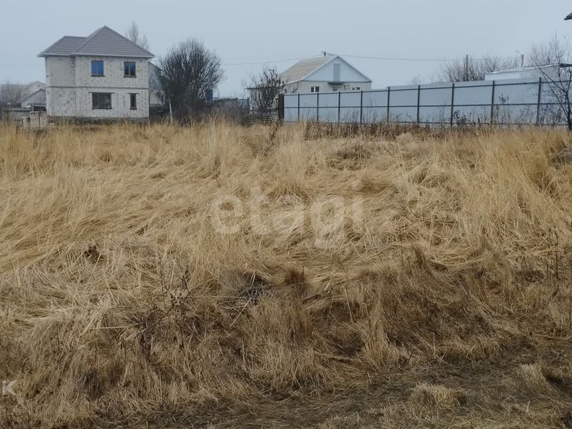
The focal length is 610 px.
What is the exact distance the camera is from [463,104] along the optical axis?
21.3m

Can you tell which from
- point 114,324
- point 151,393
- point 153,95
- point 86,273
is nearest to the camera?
point 151,393

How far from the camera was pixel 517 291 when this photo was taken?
4.29 metres

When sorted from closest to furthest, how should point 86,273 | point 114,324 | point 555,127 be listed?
1. point 114,324
2. point 86,273
3. point 555,127

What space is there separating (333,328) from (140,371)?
121 cm

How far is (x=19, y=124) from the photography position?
411 inches

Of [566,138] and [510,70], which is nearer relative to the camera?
[566,138]

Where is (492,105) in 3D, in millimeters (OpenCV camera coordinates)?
(6086, -3211, 18062)

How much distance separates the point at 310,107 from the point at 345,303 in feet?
81.8

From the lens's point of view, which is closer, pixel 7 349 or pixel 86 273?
pixel 7 349

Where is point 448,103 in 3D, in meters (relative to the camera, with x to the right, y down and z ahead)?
(5.83, -3.97, 21.94)

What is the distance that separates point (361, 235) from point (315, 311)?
1402 millimetres

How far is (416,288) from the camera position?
417cm

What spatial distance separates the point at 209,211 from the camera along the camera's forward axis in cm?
582

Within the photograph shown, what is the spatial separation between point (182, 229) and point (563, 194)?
12.1 ft

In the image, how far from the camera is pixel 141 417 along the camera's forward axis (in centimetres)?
299

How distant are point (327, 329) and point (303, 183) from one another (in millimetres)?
2943

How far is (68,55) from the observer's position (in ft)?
140

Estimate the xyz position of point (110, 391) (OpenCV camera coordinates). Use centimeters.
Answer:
(-90, 91, 316)

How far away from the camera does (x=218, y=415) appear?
119 inches

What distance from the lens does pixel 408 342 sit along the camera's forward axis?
369 centimetres

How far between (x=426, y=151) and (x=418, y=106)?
16346 millimetres

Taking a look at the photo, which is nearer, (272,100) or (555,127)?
(555,127)
